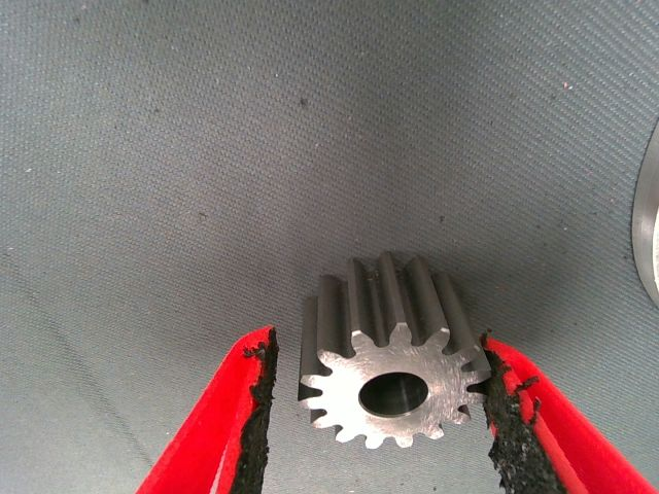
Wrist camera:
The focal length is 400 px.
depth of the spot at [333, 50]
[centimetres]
7.5 centimetres.
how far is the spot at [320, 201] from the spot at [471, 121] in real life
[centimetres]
3.6 centimetres.
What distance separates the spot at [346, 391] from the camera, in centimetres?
8.4 centimetres.
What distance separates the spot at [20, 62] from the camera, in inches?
2.9 inches.
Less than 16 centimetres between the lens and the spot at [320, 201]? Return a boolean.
True
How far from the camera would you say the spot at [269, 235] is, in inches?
3.8 inches.
